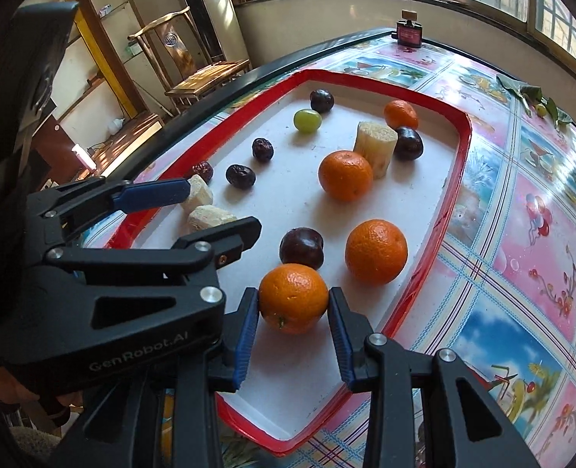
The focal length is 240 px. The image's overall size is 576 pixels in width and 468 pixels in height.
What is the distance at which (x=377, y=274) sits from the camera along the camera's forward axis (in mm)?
113

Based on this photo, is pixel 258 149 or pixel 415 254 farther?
pixel 258 149

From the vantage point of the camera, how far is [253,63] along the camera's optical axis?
5.349 feet

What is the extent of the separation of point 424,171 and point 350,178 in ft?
0.25

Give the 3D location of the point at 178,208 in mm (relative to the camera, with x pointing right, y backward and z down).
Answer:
(-97, -194, -23)

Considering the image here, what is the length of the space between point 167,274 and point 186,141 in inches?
9.42

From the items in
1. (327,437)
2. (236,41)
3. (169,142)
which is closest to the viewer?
(327,437)

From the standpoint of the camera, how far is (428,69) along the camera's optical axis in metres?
0.27

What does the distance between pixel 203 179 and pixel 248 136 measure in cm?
6.9

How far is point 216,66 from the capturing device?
3.875ft

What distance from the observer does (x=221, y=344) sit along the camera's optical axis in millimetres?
74

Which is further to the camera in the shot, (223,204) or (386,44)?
(386,44)

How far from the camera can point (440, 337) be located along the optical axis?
10.8 centimetres

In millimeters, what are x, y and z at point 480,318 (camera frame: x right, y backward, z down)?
(120, -105, 53)

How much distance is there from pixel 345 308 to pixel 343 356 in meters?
0.02

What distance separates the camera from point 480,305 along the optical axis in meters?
0.11

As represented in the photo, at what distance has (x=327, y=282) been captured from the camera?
138 mm

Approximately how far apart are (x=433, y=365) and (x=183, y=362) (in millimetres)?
84

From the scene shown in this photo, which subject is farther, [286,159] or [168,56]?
[168,56]

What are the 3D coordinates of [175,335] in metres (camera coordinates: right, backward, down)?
(-0.032, -0.058, 0.029)

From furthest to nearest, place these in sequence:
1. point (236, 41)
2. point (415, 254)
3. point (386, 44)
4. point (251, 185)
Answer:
point (236, 41), point (386, 44), point (251, 185), point (415, 254)

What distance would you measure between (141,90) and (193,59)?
0.56m

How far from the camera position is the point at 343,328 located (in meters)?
0.08
